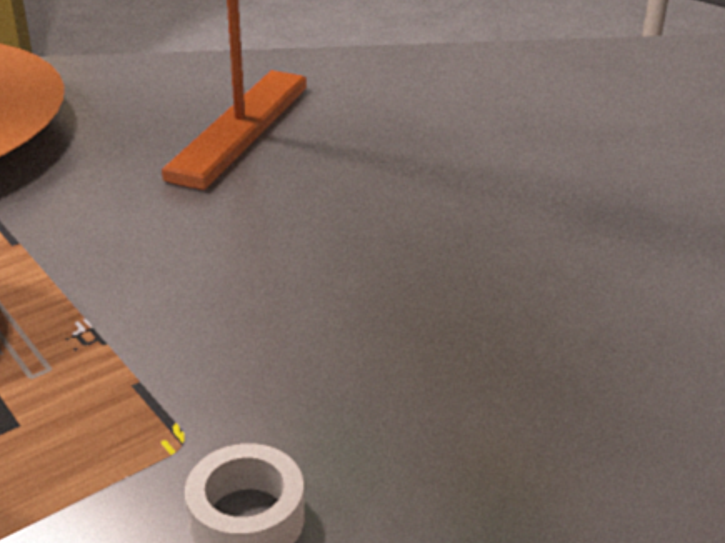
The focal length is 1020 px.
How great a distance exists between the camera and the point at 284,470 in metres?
0.42

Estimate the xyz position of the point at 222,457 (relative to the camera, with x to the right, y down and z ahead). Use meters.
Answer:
(-0.058, 0.077, 0.428)

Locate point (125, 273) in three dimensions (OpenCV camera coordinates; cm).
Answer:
(-13.1, 0.1, 56.6)

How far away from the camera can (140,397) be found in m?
0.48

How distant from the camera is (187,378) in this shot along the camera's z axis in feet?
1.63

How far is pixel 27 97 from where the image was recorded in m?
0.71

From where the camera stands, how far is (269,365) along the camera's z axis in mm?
505

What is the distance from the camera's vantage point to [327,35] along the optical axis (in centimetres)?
241.0

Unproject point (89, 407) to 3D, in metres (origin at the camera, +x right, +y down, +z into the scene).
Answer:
(-0.128, 0.063, 0.478)

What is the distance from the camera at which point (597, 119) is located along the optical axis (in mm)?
725

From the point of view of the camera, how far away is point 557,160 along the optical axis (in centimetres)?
67.5

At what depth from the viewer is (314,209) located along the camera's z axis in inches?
24.53
